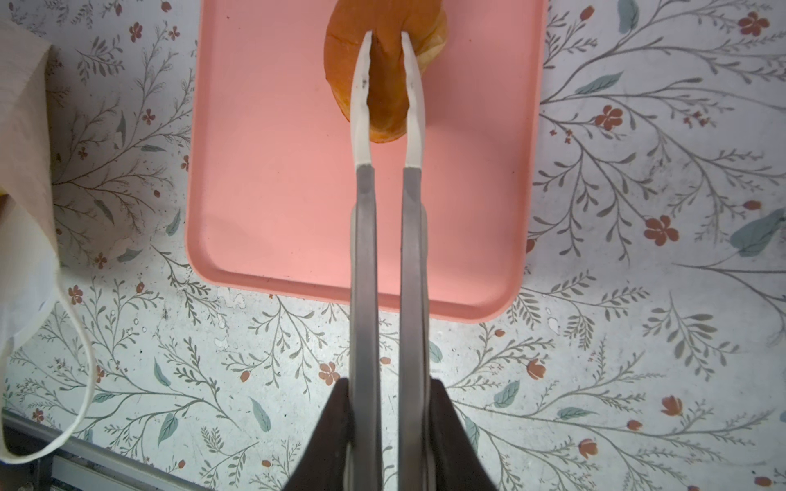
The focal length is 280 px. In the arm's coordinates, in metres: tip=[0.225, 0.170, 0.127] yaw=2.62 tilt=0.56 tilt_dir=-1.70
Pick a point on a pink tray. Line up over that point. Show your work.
Pink tray: at (276, 170)
Where the gripper would land: (387, 395)
Error right in the picture ≈ -0.120 m
Error up in the picture ≈ 0.110 m
Picture right, in the arm's axes = (cos(yaw), sin(yaw)) = (cos(2.62), sin(2.62)) = (-0.867, 0.498)
Picture up, in the arm's axes = (-sin(yaw), cos(yaw)) = (-0.498, -0.867)
Move = error right × picture right + error up × picture up = -0.120 × (-0.867, 0.498) + 0.110 × (-0.498, -0.867) = (0.049, -0.155) m
Goal = tip + move = (0.225, 0.170) + (0.049, -0.155) = (0.274, 0.015) m
Length of the move = √(0.049² + (-0.155)²) = 0.163 m
Lined up already (within 0.02 m)? 0.163 ≥ 0.02, so no
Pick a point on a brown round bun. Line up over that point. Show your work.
Brown round bun: at (385, 64)
Where the gripper would land: (387, 395)
Error right in the picture ≈ -0.012 m
Error up in the picture ≈ 0.143 m
Picture right, in the arm's axes = (cos(yaw), sin(yaw)) = (cos(2.62), sin(2.62)) = (-0.867, 0.498)
Picture up, in the arm's axes = (-sin(yaw), cos(yaw)) = (-0.498, -0.867)
Move = error right × picture right + error up × picture up = -0.012 × (-0.867, 0.498) + 0.143 × (-0.498, -0.867) = (-0.061, -0.130) m
Goal = tip + move = (0.225, 0.170) + (-0.061, -0.130) = (0.164, 0.040) m
Length of the move = √((-0.061)² + (-0.130)²) = 0.144 m
Lined up already (within 0.02 m)? 0.144 ≥ 0.02, so no
